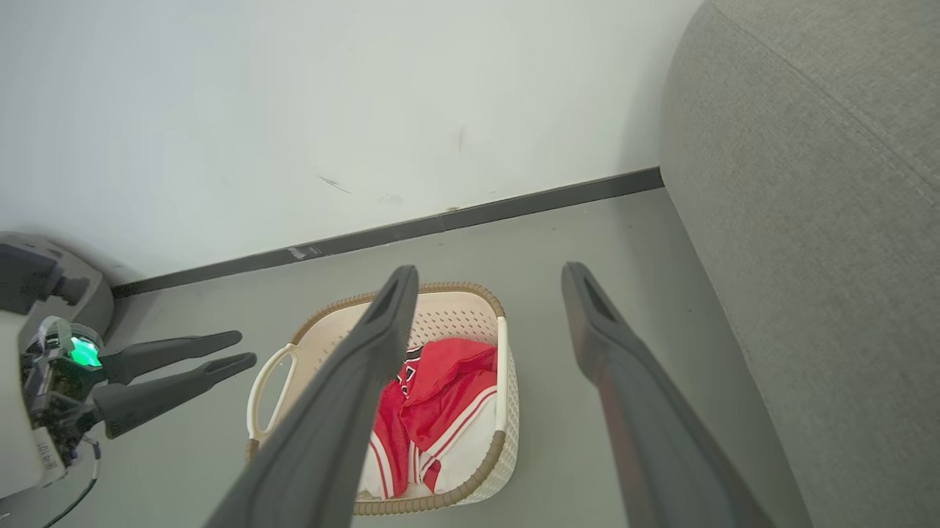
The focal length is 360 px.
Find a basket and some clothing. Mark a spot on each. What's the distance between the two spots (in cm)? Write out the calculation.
Basket: at (458, 310), depth ≈ 45.2 cm
Clothing: at (435, 416), depth ≈ 44.3 cm
Gap across the image ≈ 13.3 cm
Depth gap = 45.2 - 44.3 = 0.9 cm
Straight-line distance = √(gap across the image² + depth gap²) = √(13.3² + 0.9²) = 13.3 cm
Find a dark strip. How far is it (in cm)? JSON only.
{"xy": [644, 180], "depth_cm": 59.5}
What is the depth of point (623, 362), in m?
0.072
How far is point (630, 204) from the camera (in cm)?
60.5
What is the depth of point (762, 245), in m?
0.246
